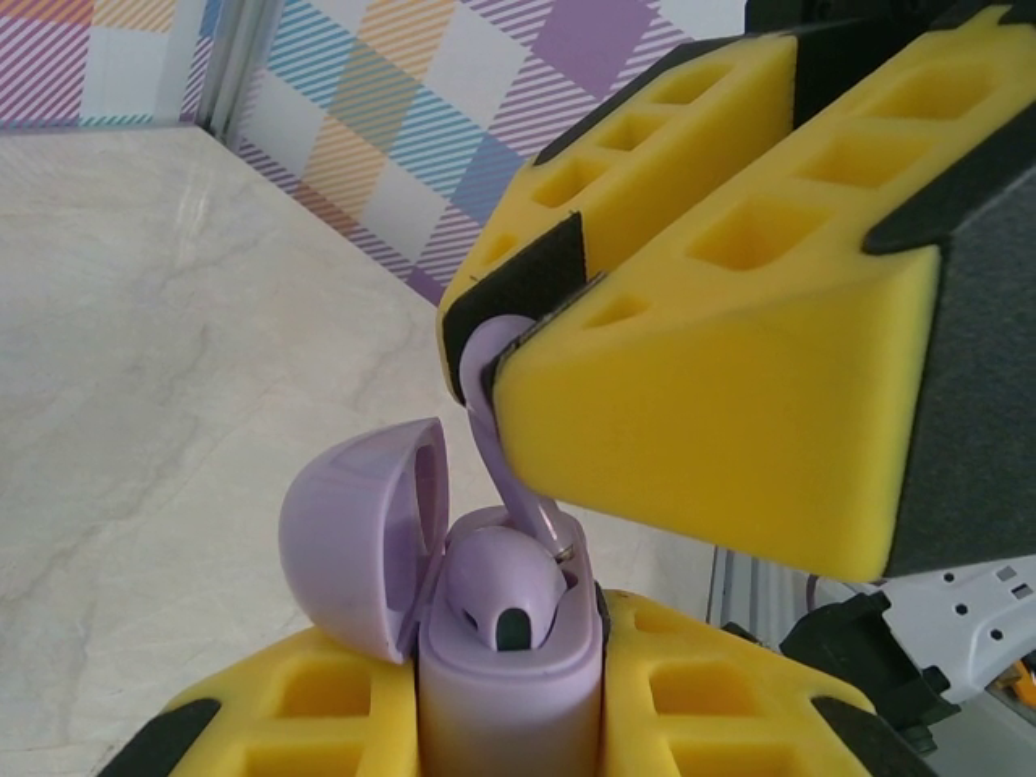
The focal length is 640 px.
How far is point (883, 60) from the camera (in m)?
0.090
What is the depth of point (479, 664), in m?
0.061
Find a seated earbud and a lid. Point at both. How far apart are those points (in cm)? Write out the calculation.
Seated earbud: pixel (505, 583), depth ≈ 6.4 cm
Lid: pixel (365, 513), depth ≈ 6.4 cm
Offset across the image ≈ 1.6 cm
Depth offset = 6.4 - 6.4 = 0.0 cm
Distance = √(offset across the image² + depth offset²) = √(1.6² + 0.0²) = 1.6 cm
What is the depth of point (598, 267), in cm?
8.2
